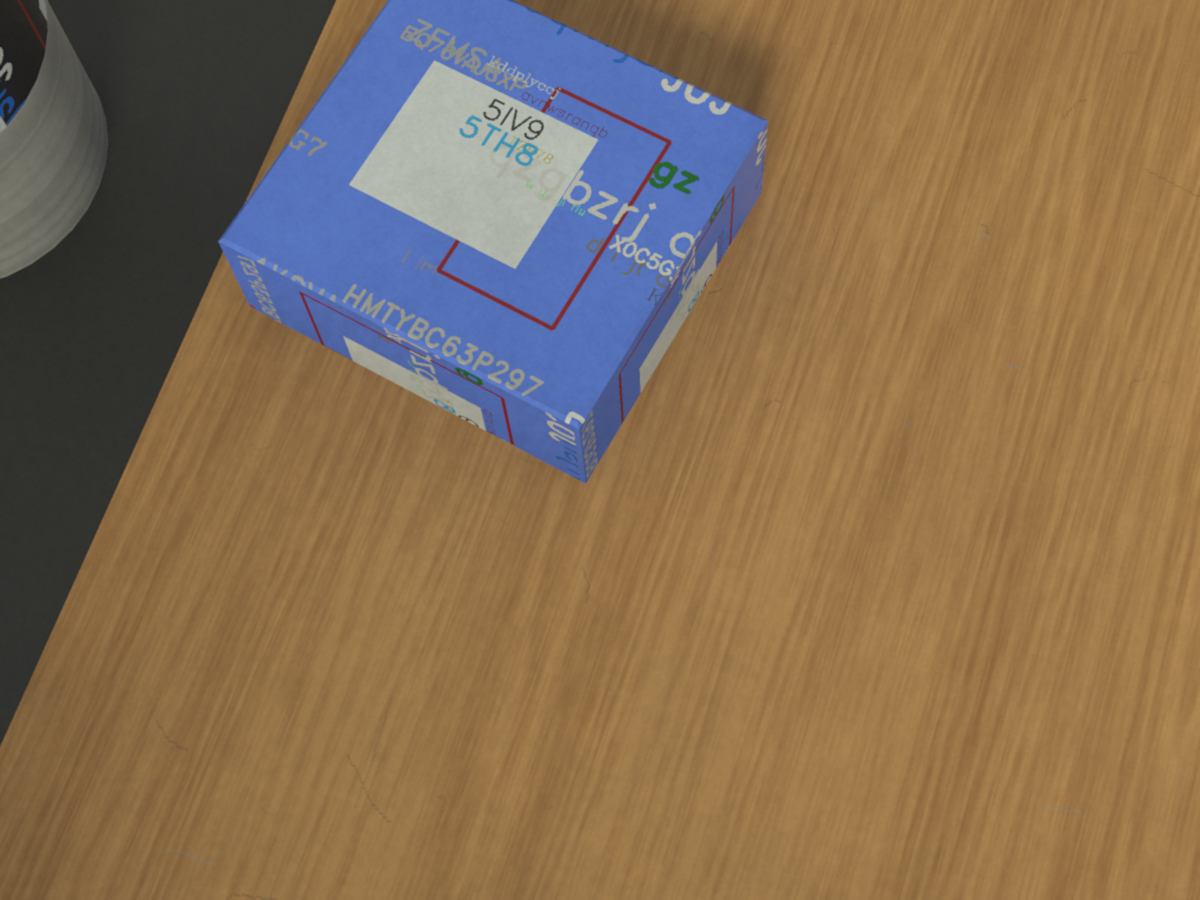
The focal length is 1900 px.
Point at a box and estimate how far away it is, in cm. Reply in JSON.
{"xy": [500, 219], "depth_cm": 33.9}
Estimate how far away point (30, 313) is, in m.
0.370
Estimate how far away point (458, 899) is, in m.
0.326
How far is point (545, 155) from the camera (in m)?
0.343
